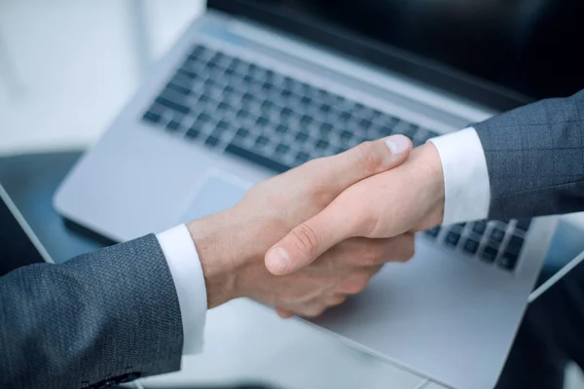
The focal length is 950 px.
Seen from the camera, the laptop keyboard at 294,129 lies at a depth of 25.1 in.
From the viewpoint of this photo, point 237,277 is 23.2 in away.
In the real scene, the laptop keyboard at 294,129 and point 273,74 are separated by 2.0 in, point to point.
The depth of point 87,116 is 28.6 in.
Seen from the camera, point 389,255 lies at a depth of 23.3 in.
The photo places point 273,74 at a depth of 26.1 in.
